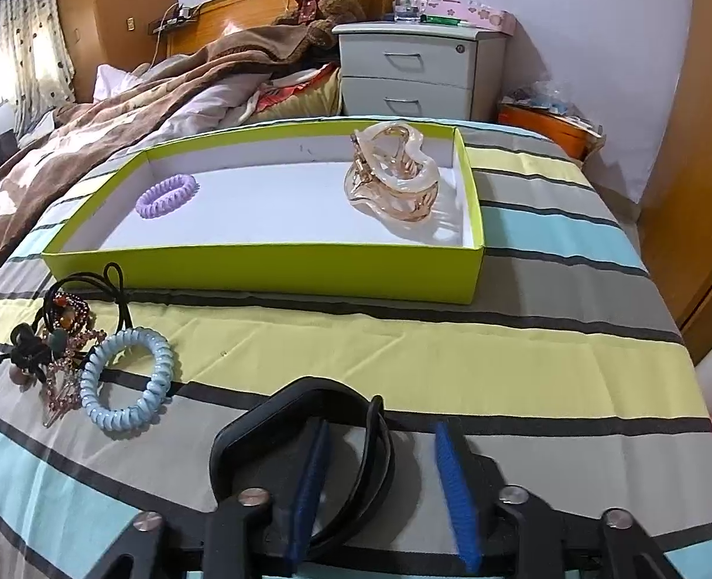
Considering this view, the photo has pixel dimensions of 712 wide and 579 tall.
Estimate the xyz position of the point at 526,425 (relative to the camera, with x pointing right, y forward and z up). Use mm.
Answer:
(64, 117, -50)

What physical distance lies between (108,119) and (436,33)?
3.725 ft

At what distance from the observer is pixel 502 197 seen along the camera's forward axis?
0.231 metres

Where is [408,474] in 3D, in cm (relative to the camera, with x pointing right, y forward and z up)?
(1.8, 11.0, -6.2)

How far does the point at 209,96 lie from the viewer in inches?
28.04

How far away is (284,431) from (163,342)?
80mm

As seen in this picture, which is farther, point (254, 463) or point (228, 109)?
point (228, 109)

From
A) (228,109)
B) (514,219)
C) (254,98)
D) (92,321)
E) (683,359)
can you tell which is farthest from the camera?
(254,98)

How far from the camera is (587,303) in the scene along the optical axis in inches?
6.20

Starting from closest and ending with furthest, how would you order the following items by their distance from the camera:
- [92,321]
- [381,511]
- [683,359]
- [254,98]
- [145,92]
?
[381,511] → [683,359] → [92,321] → [254,98] → [145,92]

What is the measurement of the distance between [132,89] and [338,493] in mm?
1605

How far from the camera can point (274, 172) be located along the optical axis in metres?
0.266

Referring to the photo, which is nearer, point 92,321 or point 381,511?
point 381,511

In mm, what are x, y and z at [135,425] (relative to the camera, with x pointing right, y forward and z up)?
(-95, 124, -53)

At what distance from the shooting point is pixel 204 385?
14.0cm

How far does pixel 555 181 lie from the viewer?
0.250 m

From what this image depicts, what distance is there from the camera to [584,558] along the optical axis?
4.8cm

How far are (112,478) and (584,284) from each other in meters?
0.247

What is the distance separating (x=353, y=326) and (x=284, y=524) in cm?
10.0

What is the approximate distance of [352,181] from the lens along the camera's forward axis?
22.2cm

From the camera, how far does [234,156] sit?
0.280 m

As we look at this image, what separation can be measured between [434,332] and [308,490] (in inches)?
3.63

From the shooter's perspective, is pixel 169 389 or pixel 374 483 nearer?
pixel 374 483
